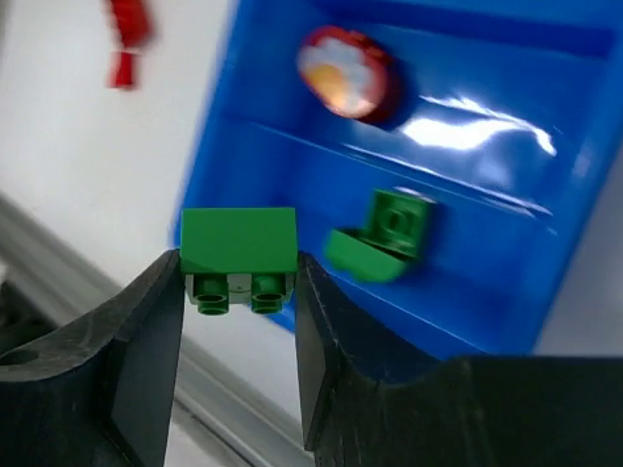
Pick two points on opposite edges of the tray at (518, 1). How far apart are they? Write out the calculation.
True size ≈ 19.4 cm
Edge pixels: (232, 31), (619, 142)
Size in the image = √((619 - 232)² + (142 - 31)²) = 403 px
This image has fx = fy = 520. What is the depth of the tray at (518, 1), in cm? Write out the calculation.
Distance = focal length · true size / size in the image = 520 · 19.4 / 403 = 25.0 cm
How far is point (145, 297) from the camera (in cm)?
10.6
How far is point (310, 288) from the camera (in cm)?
11.4
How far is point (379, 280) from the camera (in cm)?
28.4
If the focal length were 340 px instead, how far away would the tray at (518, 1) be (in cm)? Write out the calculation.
Distance = focal length · true size / size in the image = 340 · 19.4 / 403 = 16.4 cm
